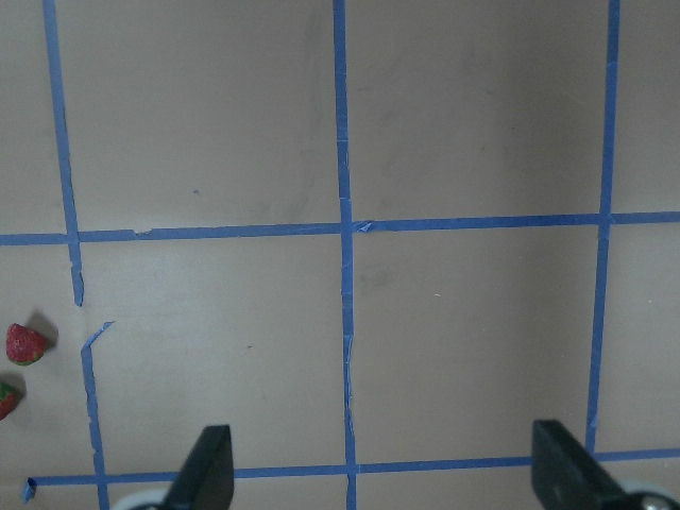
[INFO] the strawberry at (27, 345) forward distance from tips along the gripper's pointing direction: 25.8cm
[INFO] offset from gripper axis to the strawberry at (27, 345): Left: 28.7cm, down: 4.7cm
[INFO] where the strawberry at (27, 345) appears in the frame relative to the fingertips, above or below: Above
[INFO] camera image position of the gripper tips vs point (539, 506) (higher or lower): Higher
